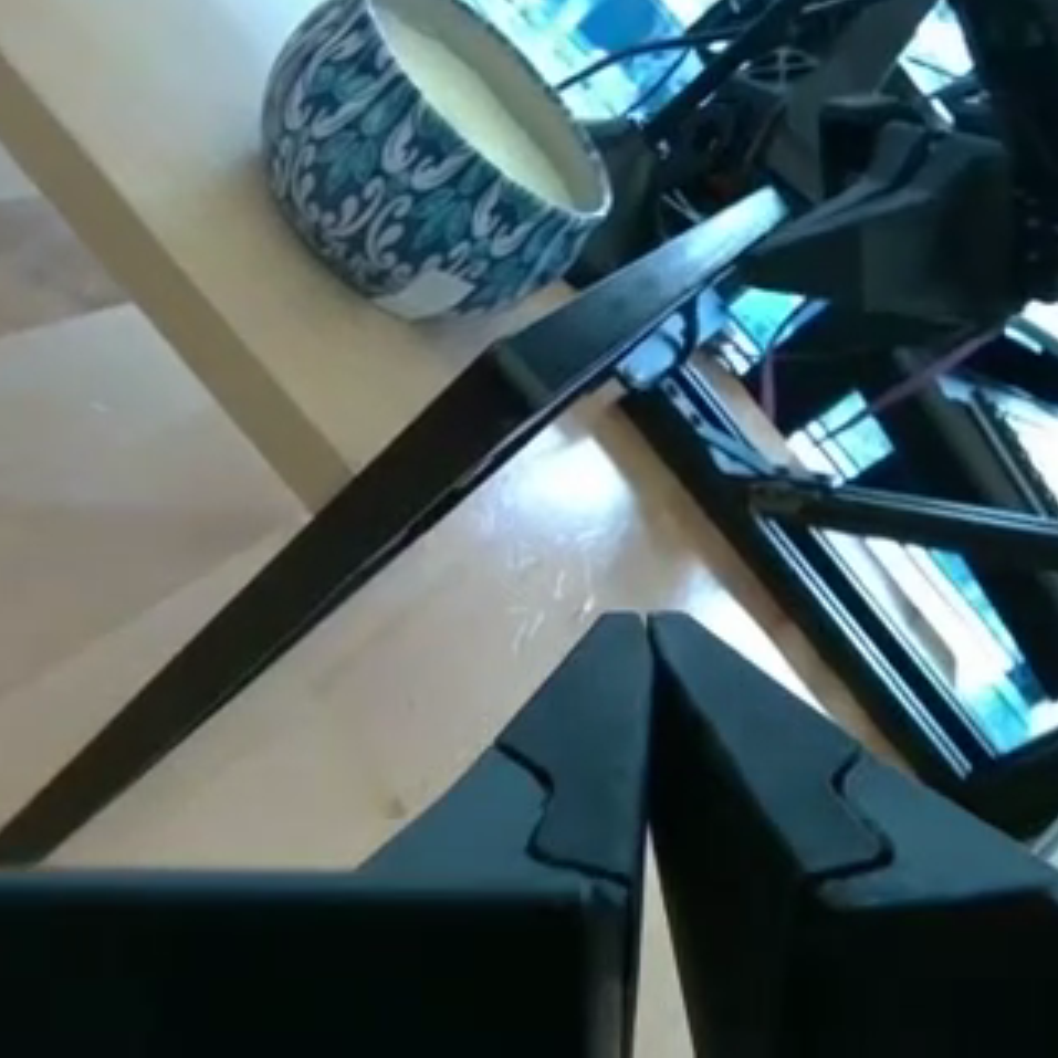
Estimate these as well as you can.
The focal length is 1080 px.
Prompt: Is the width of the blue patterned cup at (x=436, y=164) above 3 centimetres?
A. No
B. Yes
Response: B

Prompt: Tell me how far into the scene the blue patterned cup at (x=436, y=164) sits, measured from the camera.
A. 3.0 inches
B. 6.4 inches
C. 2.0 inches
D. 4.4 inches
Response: B

